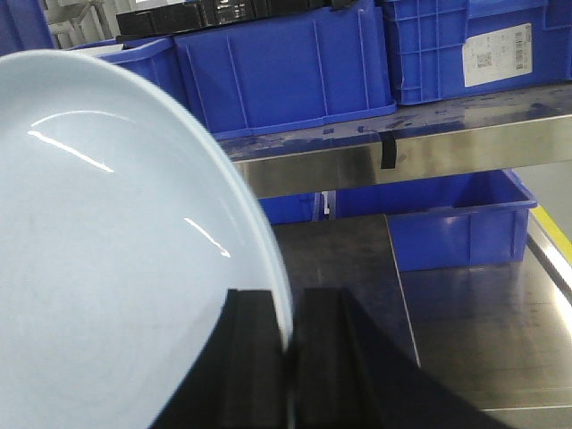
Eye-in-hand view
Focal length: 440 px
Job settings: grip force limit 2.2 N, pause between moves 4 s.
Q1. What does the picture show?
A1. A large, pale, rounded object fills the left foreground close to the dark gripper, with blue plastic containers on and around metal surfaces behind it.

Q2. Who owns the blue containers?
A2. I can't tell from the photo who owns them.

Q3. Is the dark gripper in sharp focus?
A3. No, it's blurry.

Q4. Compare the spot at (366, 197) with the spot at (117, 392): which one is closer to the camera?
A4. spot at (117, 392)

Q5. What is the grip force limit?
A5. The grip force limit is 2.2 N.

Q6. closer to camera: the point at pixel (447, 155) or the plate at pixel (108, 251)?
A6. plate

